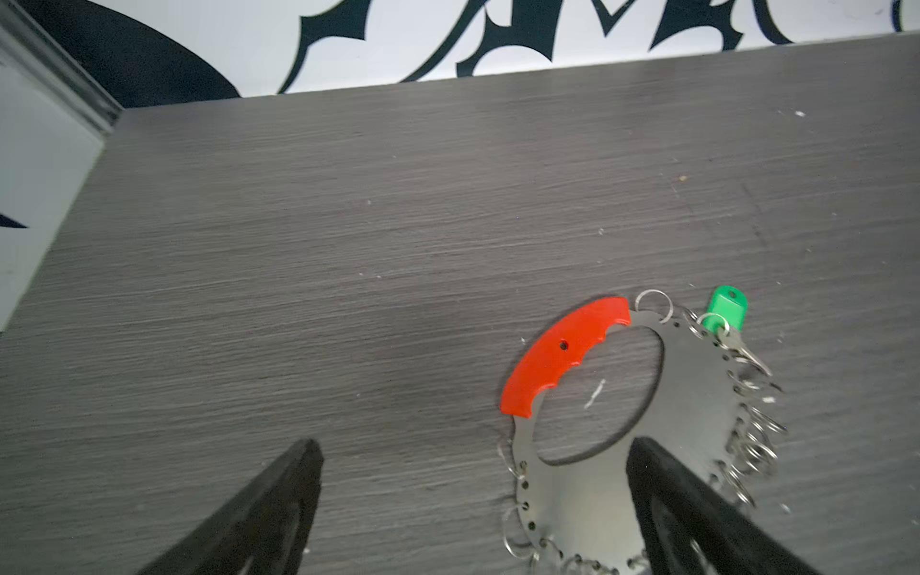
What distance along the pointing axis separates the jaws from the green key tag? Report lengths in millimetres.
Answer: Roughly 138 millimetres.
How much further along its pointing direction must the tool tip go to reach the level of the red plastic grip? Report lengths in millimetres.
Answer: Roughly 111 millimetres.
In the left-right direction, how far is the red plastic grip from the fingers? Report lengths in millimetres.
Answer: Right: 60 millimetres.
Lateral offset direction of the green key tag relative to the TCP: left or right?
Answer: Right.
